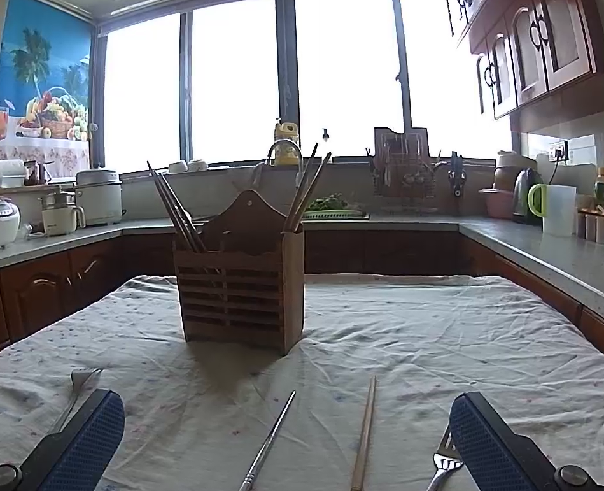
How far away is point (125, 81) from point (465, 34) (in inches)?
82.91

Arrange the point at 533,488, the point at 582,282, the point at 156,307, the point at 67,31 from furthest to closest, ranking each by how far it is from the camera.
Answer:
1. the point at 67,31
2. the point at 156,307
3. the point at 582,282
4. the point at 533,488

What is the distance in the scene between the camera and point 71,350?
42.5 centimetres

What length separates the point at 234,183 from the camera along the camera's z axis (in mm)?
2065

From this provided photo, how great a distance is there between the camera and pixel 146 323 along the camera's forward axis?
1.737 ft

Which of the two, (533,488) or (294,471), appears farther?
(294,471)

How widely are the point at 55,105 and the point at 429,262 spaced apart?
221.8 cm

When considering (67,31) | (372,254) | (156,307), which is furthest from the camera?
(67,31)

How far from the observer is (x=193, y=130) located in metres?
2.30

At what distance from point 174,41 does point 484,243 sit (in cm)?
223.0

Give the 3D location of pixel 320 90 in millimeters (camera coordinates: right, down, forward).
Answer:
(111, -888, 2130)

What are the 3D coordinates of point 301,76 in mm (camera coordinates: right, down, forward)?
(4, -990, 2142)

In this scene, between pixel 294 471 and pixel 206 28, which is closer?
pixel 294 471

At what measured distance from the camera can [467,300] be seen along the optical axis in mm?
599

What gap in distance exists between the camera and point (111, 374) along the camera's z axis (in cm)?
37.0

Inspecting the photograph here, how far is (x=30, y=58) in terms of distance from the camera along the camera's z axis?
5.410ft

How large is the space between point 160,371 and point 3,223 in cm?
121.2

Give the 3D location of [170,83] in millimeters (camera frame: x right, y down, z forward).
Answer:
(-823, -1052, 2270)

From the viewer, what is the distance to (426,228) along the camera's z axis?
1.40m

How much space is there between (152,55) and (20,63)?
0.91m

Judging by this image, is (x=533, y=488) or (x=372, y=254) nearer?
(x=533, y=488)

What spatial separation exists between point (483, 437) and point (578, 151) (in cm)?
169.2

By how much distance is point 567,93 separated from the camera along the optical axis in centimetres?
96.9
